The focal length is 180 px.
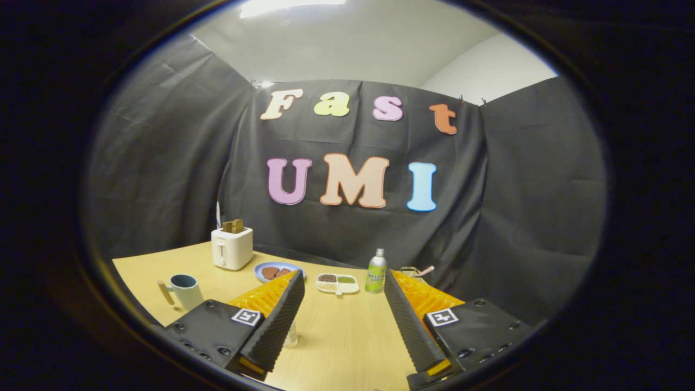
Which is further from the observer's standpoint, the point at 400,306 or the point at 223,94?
the point at 223,94

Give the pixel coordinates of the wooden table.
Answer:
[342,336]

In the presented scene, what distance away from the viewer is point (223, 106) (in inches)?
33.32

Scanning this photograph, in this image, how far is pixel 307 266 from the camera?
747mm

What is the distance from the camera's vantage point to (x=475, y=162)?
2.712 feet

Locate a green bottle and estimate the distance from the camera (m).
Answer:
(376, 271), 0.554 m

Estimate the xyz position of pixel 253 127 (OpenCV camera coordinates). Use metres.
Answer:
(-0.722, -0.633, 1.058)

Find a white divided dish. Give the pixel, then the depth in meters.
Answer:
(337, 283), 0.588 meters

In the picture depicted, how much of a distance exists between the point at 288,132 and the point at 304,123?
0.13m

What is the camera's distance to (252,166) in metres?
1.05

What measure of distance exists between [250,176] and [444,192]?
1.21 metres

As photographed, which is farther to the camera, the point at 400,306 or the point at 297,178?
the point at 297,178

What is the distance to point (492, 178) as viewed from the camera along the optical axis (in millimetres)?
746

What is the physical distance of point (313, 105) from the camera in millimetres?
1045

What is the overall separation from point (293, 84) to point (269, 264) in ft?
4.79

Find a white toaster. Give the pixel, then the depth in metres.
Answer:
[232,247], 0.535 metres

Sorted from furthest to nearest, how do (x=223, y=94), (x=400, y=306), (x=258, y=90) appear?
(x=258, y=90)
(x=223, y=94)
(x=400, y=306)

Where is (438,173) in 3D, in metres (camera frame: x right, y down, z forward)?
(0.491, -0.186, 0.909)

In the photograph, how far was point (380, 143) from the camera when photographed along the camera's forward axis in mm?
964

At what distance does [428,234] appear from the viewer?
866 mm

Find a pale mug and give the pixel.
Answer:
(184,290)

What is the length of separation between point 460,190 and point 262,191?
116.6 cm
